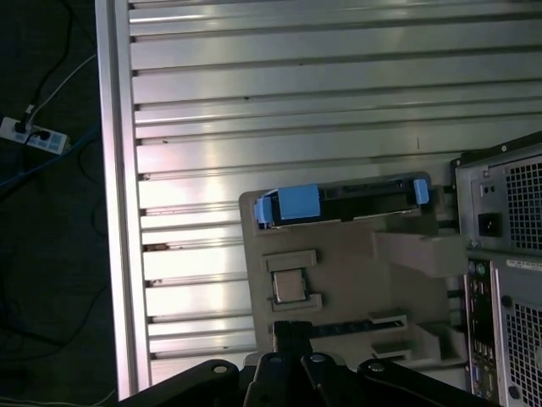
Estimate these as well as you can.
The camera is separated from the disk at (356, 197) by 22.5 cm.
From the viewpoint of this photo, pixel (177, 88) is 38.4 cm away.
The holder at (339, 280) is at a depth of 37.0 cm.
The camera sees pixel (251, 63) at a depth of 38.7 cm.
Relative to the camera, pixel (512, 291) sits at a depth of 29.8 cm.
Between pixel (468, 94) and pixel (52, 138), the nearer to the camera turns out to be pixel (468, 94).
